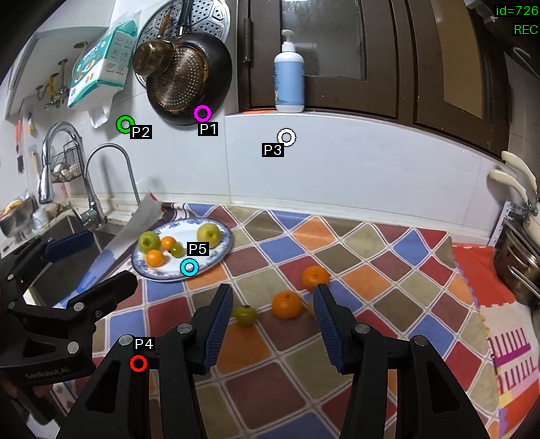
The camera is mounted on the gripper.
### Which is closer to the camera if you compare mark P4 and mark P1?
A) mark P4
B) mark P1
A) mark P4

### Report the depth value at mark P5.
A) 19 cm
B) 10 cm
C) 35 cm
C) 35 cm

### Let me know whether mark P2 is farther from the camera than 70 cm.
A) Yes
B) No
B) No

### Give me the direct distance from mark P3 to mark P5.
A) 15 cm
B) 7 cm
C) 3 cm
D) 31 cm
D) 31 cm

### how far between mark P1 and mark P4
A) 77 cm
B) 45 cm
B) 45 cm

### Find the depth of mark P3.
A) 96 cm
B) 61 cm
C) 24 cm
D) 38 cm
D) 38 cm

